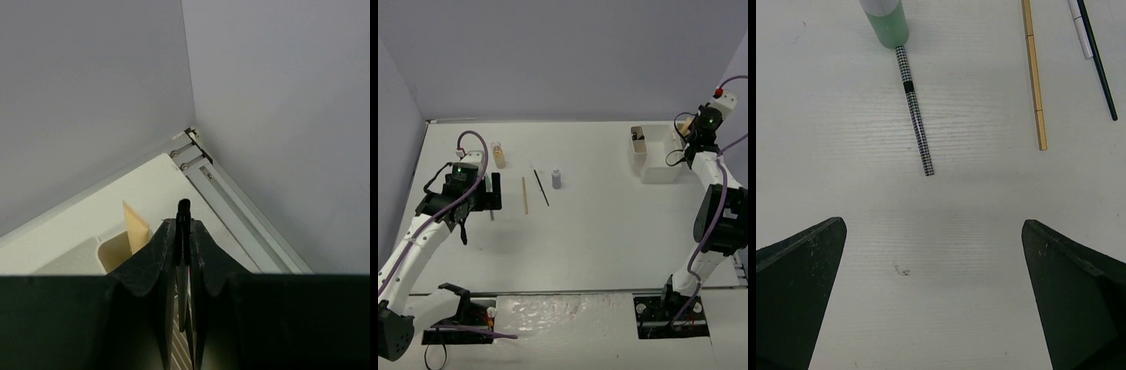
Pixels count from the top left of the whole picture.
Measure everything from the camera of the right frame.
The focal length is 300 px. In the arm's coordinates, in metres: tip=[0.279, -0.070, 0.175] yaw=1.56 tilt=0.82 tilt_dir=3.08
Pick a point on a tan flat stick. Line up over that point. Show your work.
Tan flat stick: at (1033, 76)
Spot straight below the gripper: (931, 197)
Offset right in the image: about 0.101 m
Offset up in the image: about 0.120 m
Image right, in the arm's axes = (cos(yaw), sin(yaw)) = (cos(1.56), sin(1.56)) = (0.011, 1.000)
Image up, in the arm's axes = (-sin(yaw), cos(yaw)) = (-1.000, 0.011)
Move = offset right * image right + offset up * image up = 0.101 * (0.011, 1.000) + 0.120 * (-1.000, 0.011) = (-0.119, 0.102) m
Goal = tip + move = (0.279, -0.070) + (-0.119, 0.102) = (0.160, 0.032) m
Length of the move = sqrt((-0.119)^2 + 0.102^2) = 0.157 m
Already lined up (within 0.02 m)? 0.157 >= 0.02, so no
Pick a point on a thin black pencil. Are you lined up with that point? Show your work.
Thin black pencil: at (1099, 61)
Spot straight below the gripper: (931, 197)
Offset right in the image: about 0.168 m
Offset up in the image: about 0.136 m
Image right, in the arm's axes = (cos(yaw), sin(yaw)) = (cos(1.56), sin(1.56)) = (0.011, 1.000)
Image up, in the arm's axes = (-sin(yaw), cos(yaw)) = (-1.000, 0.011)
Move = offset right * image right + offset up * image up = 0.168 * (0.011, 1.000) + 0.136 * (-1.000, 0.011) = (-0.134, 0.169) m
Goal = tip + move = (0.279, -0.070) + (-0.134, 0.169) = (0.145, 0.099) m
Length of the move = sqrt((-0.134)^2 + 0.169^2) = 0.216 m
Lined up (within 0.02 m)? 0.216 >= 0.02, so no
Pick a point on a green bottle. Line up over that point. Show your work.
Green bottle: at (885, 19)
Spot straight below the gripper: (931, 197)
Offset right in the image: about -0.038 m
Offset up in the image: about 0.144 m
Image right, in the arm's axes = (cos(yaw), sin(yaw)) = (cos(1.56), sin(1.56)) = (0.011, 1.000)
Image up, in the arm's axes = (-sin(yaw), cos(yaw)) = (-1.000, 0.011)
Move = offset right * image right + offset up * image up = -0.038 * (0.011, 1.000) + 0.144 * (-1.000, 0.011) = (-0.144, -0.036) m
Goal = tip + move = (0.279, -0.070) + (-0.144, -0.036) = (0.135, -0.106) m
Length of the move = sqrt((-0.144)^2 + (-0.036)^2) = 0.148 m
Already lined up (within 0.02 m)? 0.148 >= 0.02, so no
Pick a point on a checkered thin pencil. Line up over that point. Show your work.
Checkered thin pencil: at (915, 108)
Spot straight below the gripper: (931, 197)
Offset right in the image: about -0.016 m
Offset up in the image: about 0.088 m
Image right, in the arm's axes = (cos(yaw), sin(yaw)) = (cos(1.56), sin(1.56)) = (0.011, 1.000)
Image up, in the arm's axes = (-sin(yaw), cos(yaw)) = (-1.000, 0.011)
Move = offset right * image right + offset up * image up = -0.016 * (0.011, 1.000) + 0.088 * (-1.000, 0.011) = (-0.088, -0.015) m
Goal = tip + move = (0.279, -0.070) + (-0.088, -0.015) = (0.191, -0.085) m
Length of the move = sqrt((-0.088)^2 + (-0.015)^2) = 0.089 m
Already lined up (within 0.02 m)? 0.089 >= 0.02, so no
